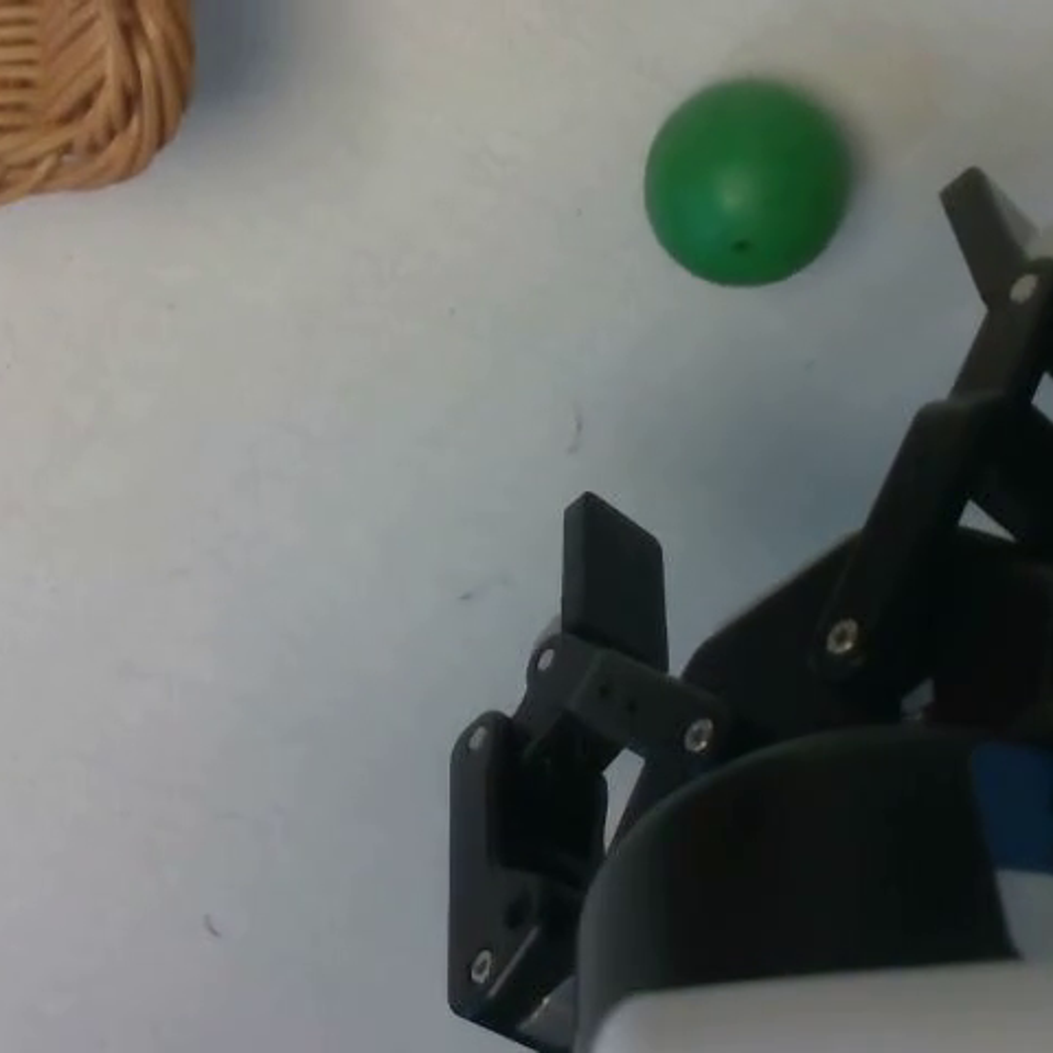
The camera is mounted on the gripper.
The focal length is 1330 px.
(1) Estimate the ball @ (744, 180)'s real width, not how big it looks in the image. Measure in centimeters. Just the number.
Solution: 4.5
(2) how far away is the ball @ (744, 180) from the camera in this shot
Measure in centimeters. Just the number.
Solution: 27.6
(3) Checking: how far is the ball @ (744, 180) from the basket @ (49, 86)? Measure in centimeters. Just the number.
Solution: 13.5
